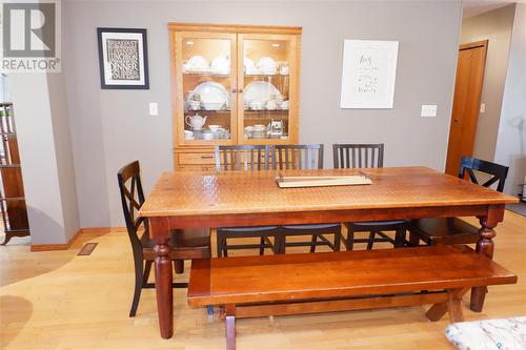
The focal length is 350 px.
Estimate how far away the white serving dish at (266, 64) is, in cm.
328.1
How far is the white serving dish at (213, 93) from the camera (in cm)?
330.1
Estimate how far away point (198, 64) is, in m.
3.191
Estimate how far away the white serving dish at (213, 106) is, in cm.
331.6
